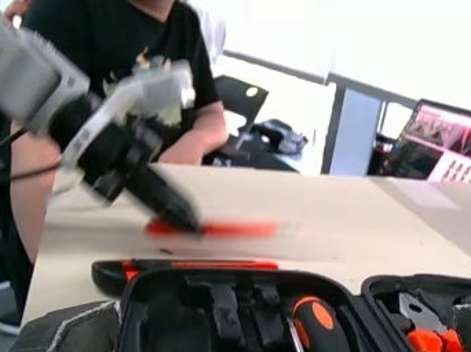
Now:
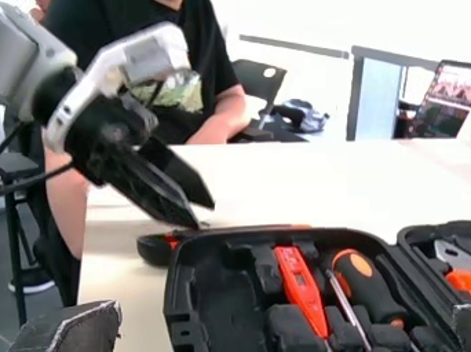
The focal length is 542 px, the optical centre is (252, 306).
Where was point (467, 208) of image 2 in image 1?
[433, 259]
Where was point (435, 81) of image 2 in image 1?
[413, 119]
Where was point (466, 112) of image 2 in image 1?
[440, 152]
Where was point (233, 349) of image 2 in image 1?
out of view
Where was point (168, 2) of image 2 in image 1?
[155, 13]
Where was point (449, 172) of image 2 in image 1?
[419, 215]
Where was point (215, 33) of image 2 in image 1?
[200, 48]
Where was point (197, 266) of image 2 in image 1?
[151, 302]
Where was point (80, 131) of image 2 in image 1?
moved
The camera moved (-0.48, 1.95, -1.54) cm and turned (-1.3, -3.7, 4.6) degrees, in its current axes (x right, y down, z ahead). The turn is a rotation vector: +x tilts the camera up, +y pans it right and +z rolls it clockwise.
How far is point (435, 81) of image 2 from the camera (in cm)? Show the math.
Same point in image 1: (413, 119)
Lens distortion: small
With the camera's turn undone = (413, 119) rotated by (1.3, 3.7, -4.6) degrees = (437, 87)
Parallax in y = 87 - 81 = 6 px, too small to triangulate
Depth ≈ 107.9 cm
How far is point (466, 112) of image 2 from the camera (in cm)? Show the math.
Same point in image 1: (440, 152)
Lens distortion: small
With the camera's turn undone = (440, 152) rotated by (1.3, 3.7, -4.6) degrees = (468, 118)
Parallax in y = 118 - 112 = 6 px, too small to triangulate
Depth ≈ 99.0 cm
